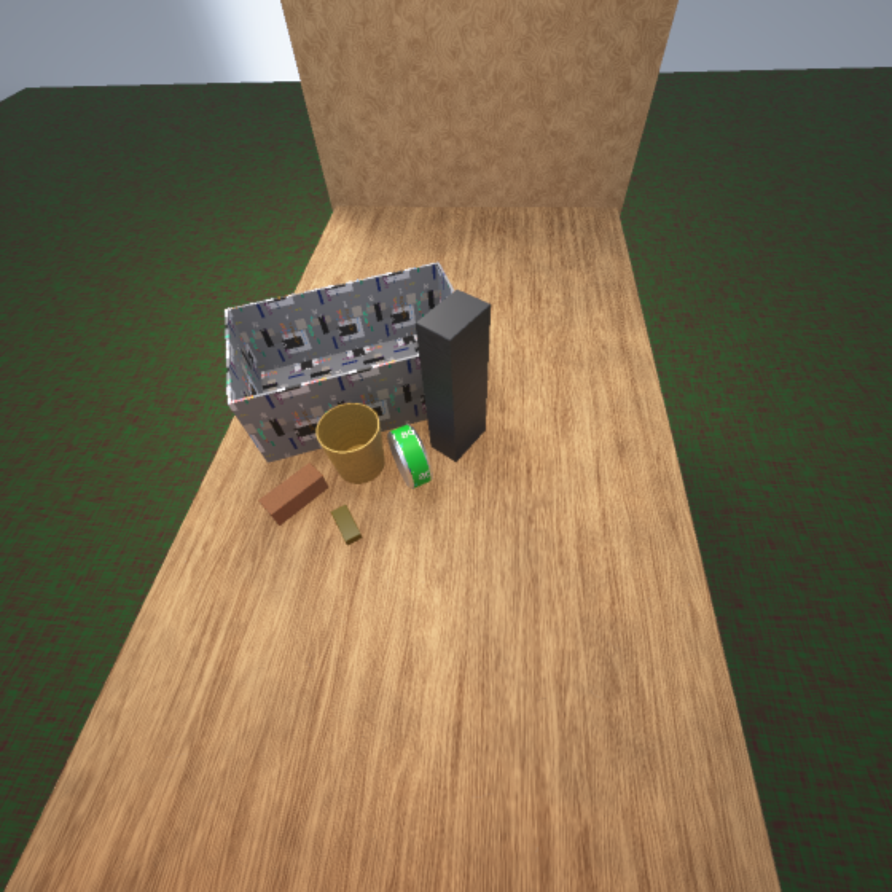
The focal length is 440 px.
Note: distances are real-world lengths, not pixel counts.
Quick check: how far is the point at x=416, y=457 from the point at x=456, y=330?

Approx. 17.8 centimetres

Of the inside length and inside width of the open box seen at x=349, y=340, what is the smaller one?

Approx. 19.4 centimetres

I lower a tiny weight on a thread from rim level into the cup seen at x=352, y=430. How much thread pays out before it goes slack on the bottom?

Approx. 8.6 centimetres

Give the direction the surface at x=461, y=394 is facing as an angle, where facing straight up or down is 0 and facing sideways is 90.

Approx. 90°

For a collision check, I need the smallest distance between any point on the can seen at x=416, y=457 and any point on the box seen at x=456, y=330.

Approx. 2.5 centimetres

